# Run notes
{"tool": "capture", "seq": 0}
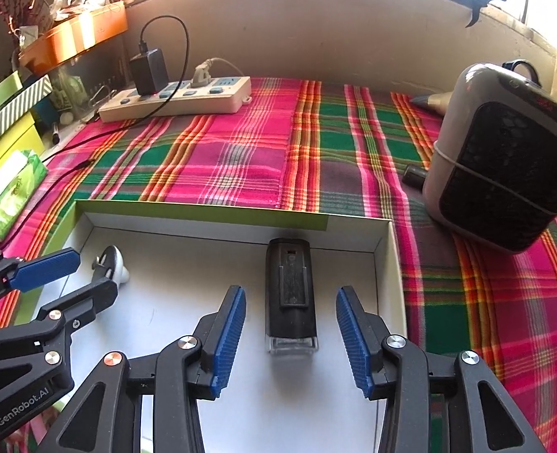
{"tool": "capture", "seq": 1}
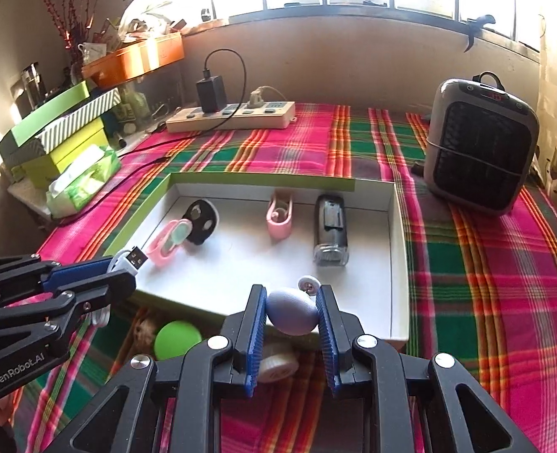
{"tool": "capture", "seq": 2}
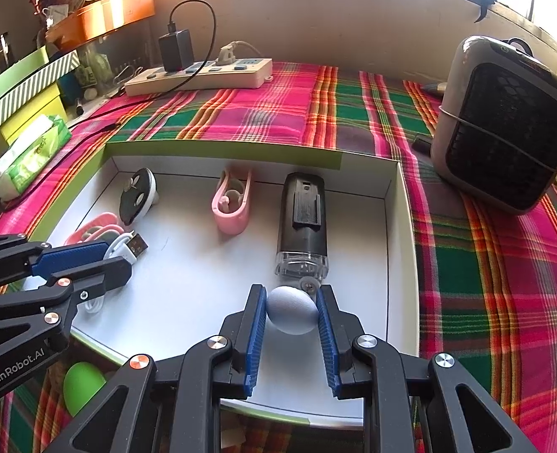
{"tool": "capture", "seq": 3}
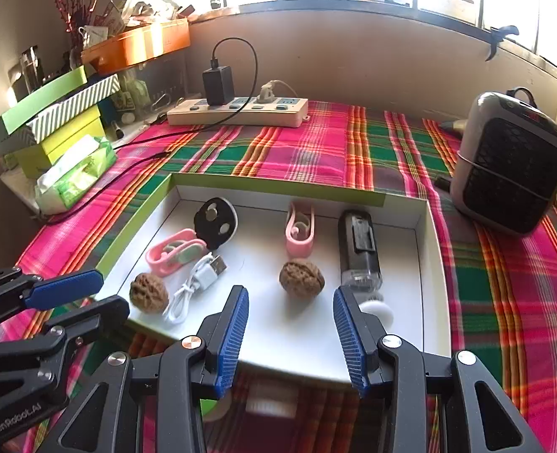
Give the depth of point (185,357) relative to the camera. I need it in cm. 7.0 centimetres or so.
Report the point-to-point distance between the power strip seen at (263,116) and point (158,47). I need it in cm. Best guess: 30.5 centimetres.
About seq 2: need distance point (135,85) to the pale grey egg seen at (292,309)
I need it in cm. I'd say 43.9 centimetres.
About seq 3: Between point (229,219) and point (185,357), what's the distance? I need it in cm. Straight line: 14.3 centimetres.
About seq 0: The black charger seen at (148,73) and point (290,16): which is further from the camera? I'd go with point (290,16).
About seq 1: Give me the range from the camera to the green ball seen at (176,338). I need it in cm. Around 14.0 centimetres.
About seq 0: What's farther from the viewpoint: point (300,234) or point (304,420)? That's point (300,234).
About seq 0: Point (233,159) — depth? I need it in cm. Estimated at 23.4 centimetres.
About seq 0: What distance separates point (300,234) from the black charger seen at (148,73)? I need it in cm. About 32.8 centimetres.
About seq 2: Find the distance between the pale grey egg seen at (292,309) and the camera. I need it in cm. About 10.7 centimetres.
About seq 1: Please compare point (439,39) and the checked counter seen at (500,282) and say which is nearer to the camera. Pretty sure it's the checked counter seen at (500,282).
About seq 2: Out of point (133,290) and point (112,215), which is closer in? Going with point (133,290).
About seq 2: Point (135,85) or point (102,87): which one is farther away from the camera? Point (102,87) sits farther back.
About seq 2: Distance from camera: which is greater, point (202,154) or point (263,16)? Looks like point (263,16).
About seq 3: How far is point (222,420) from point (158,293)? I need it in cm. Around 9.1 centimetres, point to point.
